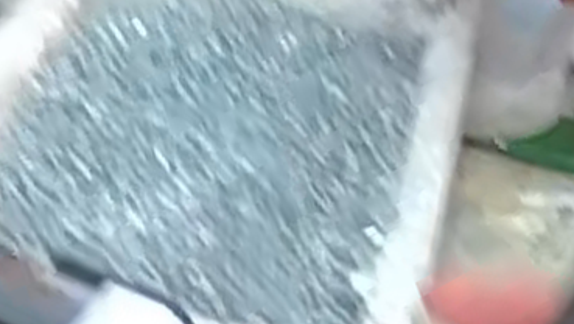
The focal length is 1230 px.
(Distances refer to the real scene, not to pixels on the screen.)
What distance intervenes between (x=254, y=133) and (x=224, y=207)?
0.129 feet

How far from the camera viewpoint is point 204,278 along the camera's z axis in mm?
392

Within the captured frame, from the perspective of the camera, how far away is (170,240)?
0.400m

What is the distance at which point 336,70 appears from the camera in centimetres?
46.6

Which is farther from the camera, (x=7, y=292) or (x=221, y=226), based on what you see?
(x=221, y=226)

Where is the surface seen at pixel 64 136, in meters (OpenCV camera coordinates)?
(-0.076, -0.009, 0.434)

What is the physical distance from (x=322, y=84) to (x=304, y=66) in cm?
1.7

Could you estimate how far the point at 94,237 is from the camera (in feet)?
1.304

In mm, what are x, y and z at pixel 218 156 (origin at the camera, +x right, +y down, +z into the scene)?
(-23, -2, 431)

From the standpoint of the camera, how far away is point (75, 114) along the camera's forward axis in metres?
0.440

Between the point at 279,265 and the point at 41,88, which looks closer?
the point at 279,265

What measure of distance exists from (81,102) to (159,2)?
0.207ft

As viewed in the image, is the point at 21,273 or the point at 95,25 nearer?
the point at 21,273

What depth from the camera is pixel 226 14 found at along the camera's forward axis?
487mm

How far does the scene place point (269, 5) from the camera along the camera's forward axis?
489 millimetres

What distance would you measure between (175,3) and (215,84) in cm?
4.8

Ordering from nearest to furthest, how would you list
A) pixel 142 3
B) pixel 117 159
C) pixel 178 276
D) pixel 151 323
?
1. pixel 151 323
2. pixel 178 276
3. pixel 117 159
4. pixel 142 3

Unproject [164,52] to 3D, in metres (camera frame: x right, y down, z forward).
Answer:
(-0.046, -0.041, 0.469)

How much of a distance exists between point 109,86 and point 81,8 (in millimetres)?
42

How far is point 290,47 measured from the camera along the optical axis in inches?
18.75

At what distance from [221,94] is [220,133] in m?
0.022

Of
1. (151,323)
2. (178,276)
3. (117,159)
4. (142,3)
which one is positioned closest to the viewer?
(151,323)

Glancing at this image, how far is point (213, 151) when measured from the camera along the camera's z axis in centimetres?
43.5
